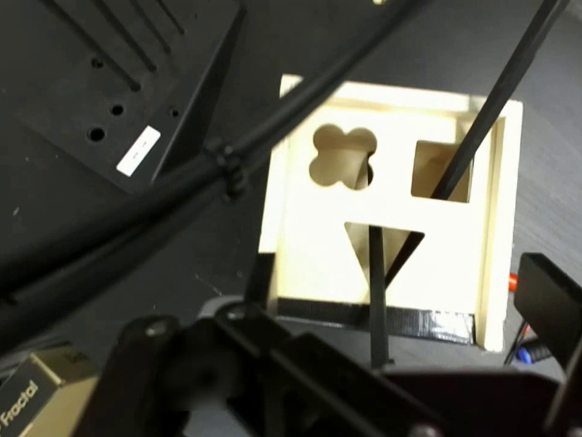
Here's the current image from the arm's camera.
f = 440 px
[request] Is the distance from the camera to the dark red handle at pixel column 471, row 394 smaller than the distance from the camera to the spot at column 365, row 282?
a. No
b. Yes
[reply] b
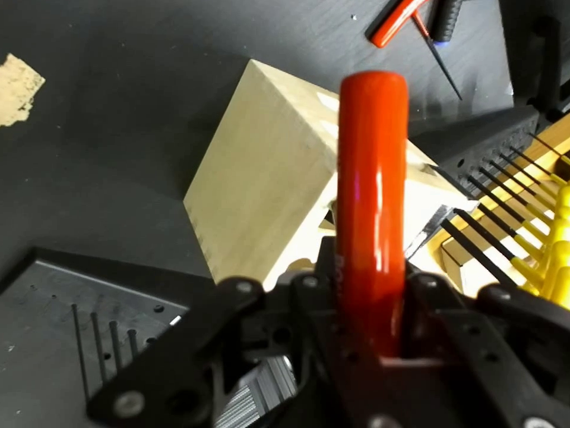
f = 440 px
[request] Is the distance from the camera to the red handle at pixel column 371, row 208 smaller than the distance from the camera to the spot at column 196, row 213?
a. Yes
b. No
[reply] a
